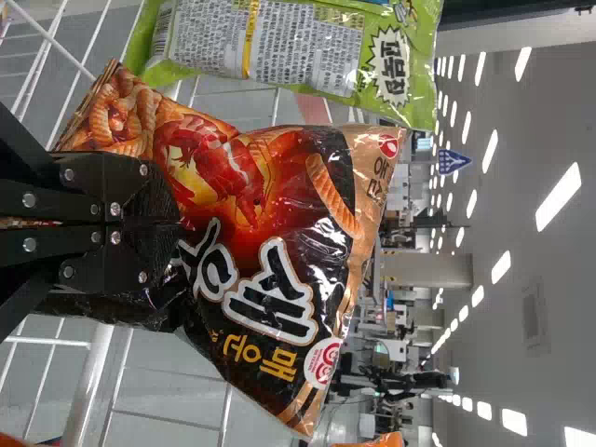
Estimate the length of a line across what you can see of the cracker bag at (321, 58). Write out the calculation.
Physical size ≈ 22.7 cm
Opposite edges: (127, 47), (431, 65)
Size in pixels = √((431 − 127)² + (65 − 47)²) = 305 px
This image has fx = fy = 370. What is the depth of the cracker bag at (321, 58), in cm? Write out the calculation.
Distance from the camera = focal length × physical size / size in pixels = 370 × 22.7 / 305 = 27.5 cm
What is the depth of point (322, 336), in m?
0.180
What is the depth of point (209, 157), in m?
0.191
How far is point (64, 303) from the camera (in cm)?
17.4
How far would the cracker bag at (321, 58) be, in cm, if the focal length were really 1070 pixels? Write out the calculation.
Distance from the camera = focal length × physical size / size in pixels = 1070 × 22.7 / 305 = 79.6 cm
